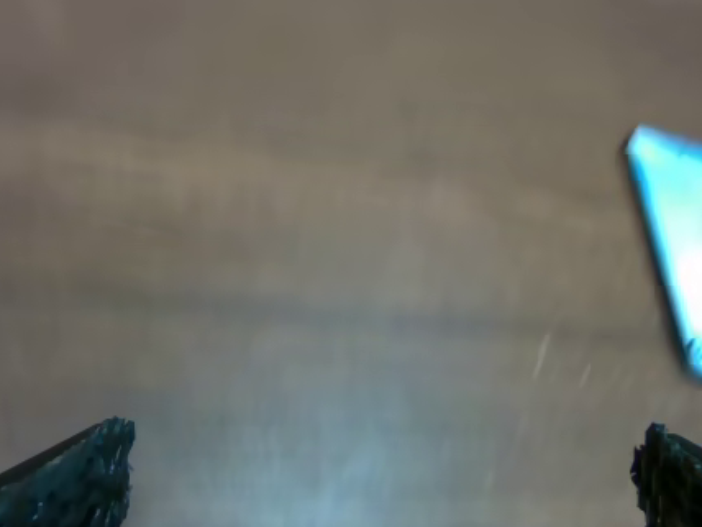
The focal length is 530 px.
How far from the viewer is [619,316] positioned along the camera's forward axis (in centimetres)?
23.0

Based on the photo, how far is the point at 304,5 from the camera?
0.314 metres

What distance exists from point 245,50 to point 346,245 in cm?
12.7

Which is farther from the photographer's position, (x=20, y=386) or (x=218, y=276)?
(x=218, y=276)

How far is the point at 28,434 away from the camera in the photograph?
0.508 feet

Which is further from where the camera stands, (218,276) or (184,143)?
(184,143)

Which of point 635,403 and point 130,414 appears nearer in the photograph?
point 130,414

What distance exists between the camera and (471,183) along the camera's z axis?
0.848 feet

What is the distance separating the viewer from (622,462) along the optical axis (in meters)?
0.189

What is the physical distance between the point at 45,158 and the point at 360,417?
0.153 meters

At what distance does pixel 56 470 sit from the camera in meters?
0.080

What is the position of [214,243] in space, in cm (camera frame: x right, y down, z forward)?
(-5.1, -0.7, 20.5)

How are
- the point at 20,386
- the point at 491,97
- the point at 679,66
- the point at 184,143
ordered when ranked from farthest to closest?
the point at 679,66 > the point at 491,97 > the point at 184,143 > the point at 20,386

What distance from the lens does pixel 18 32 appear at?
24.7cm

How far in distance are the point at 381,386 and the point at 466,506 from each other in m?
0.048

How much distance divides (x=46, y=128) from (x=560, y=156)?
0.807 ft

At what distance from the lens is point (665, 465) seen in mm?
87

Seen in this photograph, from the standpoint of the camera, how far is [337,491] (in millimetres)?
163

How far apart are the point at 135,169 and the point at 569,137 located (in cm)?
23.2

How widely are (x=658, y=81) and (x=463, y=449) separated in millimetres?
332

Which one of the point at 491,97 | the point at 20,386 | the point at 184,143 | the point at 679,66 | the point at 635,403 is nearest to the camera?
the point at 20,386

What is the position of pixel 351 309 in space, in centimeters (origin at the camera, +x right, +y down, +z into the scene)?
(0.1, 1.7, 20.2)

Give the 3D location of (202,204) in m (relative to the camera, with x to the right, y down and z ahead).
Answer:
(-0.058, -0.023, 0.214)
